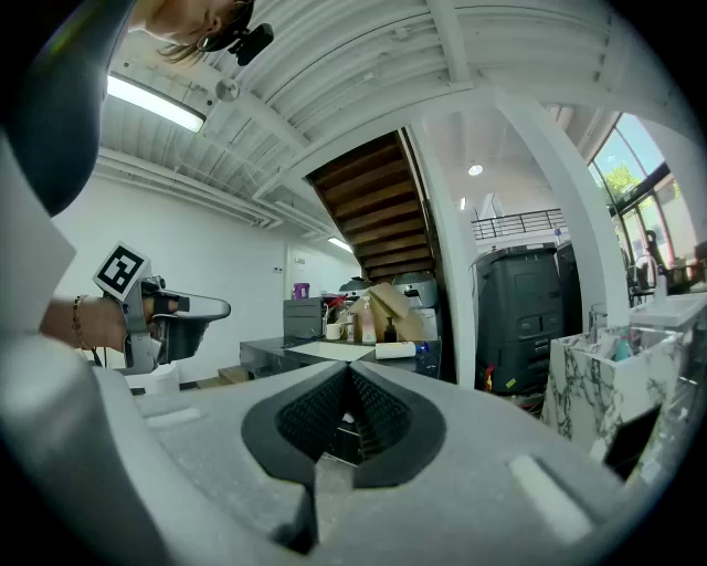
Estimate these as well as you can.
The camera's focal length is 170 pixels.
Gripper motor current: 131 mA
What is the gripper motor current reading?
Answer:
131 mA
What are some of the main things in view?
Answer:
Stairs, bottles, cardboard, a large dark bin, a marbled sink
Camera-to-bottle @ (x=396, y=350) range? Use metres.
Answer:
0.55 meters or so.
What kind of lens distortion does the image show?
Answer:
Fisheye, with dark rounded corners
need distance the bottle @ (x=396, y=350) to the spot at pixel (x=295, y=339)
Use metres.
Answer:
Close to 0.72 meters.
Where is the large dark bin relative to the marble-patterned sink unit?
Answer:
The large dark bin is to the left of the marble-patterned sink unit.
